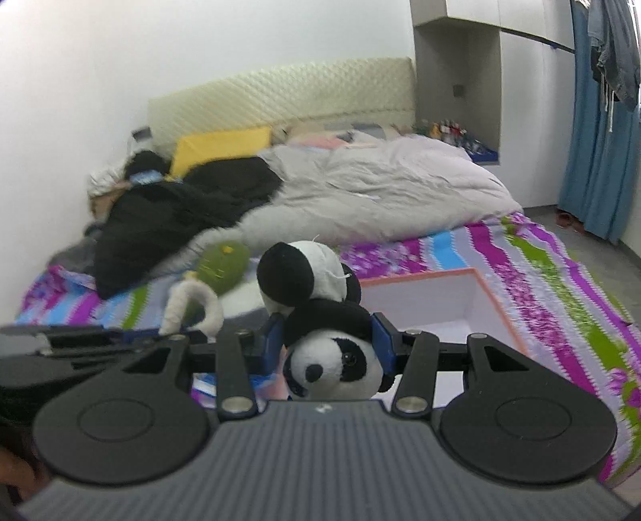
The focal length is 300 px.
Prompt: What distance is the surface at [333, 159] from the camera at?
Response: It's 44.4 inches away.

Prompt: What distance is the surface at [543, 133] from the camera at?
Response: It's 57.0 inches away.

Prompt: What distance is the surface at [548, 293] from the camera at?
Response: It's 19.7 inches away.

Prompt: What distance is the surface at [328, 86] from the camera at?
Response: It's 65.6 inches away.

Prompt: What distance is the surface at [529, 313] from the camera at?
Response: It's 18.7 inches away.

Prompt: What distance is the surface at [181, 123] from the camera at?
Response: It's 67.6 inches away.

